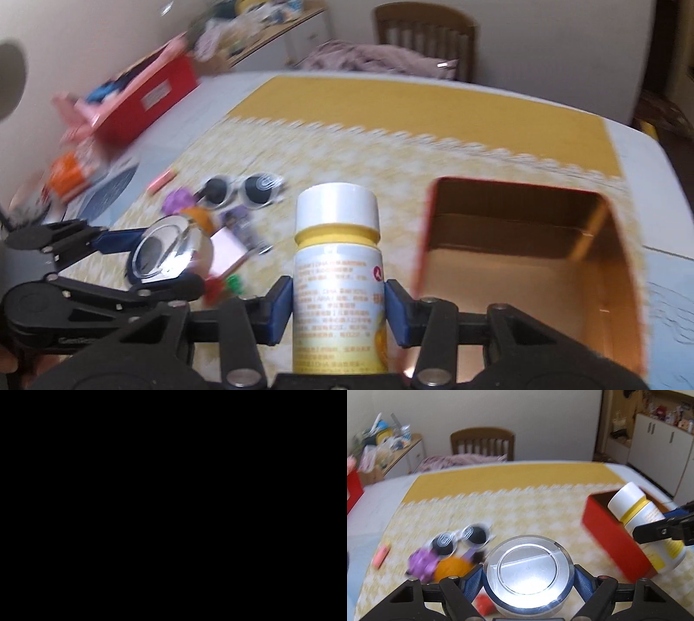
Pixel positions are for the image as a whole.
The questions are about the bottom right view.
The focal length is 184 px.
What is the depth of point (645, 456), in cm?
200.6
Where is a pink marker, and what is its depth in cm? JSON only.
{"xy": [381, 555], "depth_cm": 26.4}
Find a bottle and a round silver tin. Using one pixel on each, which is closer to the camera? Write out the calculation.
Bottle: pixel (636, 505), depth ≈ 17.3 cm
Round silver tin: pixel (527, 569), depth ≈ 13.9 cm
Comparison: 13.9 < 17.3
Closer to the camera: round silver tin
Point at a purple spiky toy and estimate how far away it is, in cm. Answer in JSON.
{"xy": [423, 564], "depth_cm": 22.7}
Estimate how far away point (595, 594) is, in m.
0.081
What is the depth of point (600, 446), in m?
2.895
